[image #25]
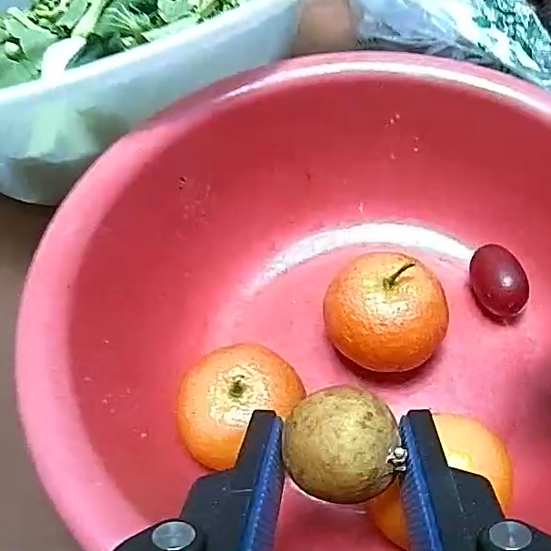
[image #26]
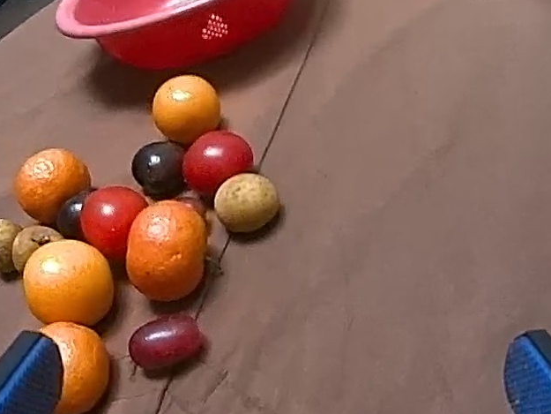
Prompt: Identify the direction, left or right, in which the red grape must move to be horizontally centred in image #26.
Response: right

